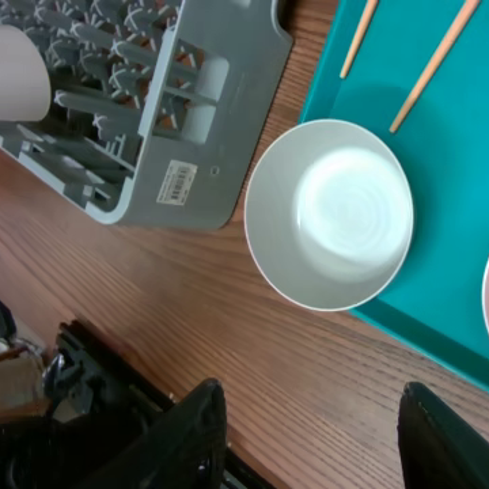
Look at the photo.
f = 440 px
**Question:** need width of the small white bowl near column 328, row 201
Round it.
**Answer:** Approximately 11 cm

